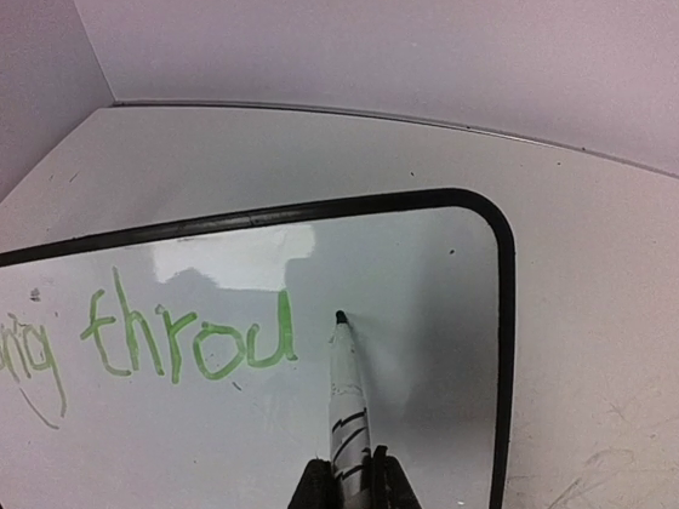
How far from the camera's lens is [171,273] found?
13.6 cm

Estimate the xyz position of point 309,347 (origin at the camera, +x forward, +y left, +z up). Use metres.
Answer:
(0.139, 0.010, -0.031)

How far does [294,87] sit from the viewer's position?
0.581 meters

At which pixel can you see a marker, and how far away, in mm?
(346,398), 107 mm

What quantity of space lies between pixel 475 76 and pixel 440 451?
45.2cm

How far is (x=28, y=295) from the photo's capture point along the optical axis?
0.141 m

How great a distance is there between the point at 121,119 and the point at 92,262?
646 mm

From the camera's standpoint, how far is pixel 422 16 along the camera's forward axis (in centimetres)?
43.3

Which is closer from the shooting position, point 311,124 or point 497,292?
point 497,292

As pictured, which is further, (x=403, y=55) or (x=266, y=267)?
(x=403, y=55)

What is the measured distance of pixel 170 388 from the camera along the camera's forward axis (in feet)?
0.479

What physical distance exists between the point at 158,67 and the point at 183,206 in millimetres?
364

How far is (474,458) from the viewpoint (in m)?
0.146

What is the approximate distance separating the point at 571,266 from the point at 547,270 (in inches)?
1.01

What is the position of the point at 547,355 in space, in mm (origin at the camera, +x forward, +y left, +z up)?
(283, -157, -76)

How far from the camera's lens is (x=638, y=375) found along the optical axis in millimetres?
256

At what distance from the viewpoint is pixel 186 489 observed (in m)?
0.157

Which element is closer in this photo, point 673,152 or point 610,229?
point 610,229
